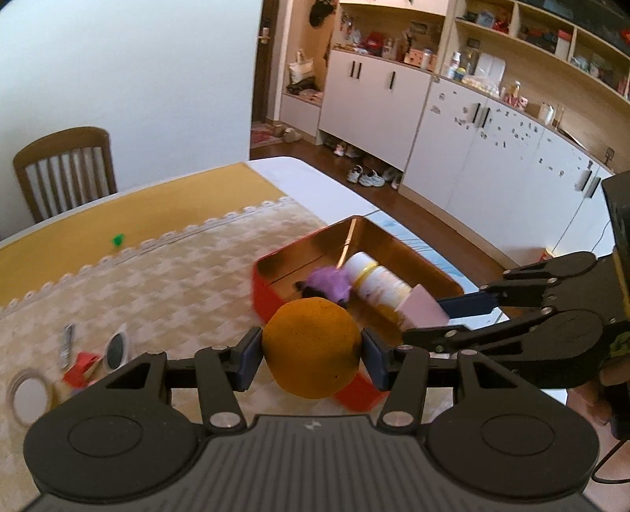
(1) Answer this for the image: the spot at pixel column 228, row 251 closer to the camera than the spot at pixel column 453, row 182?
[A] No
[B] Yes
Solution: B
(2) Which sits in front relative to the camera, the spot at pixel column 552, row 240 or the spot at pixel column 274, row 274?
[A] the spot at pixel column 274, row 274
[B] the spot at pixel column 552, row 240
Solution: A
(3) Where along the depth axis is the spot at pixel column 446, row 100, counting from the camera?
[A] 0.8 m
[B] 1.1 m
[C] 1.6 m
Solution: C
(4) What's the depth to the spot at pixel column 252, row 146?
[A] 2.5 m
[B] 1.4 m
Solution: A
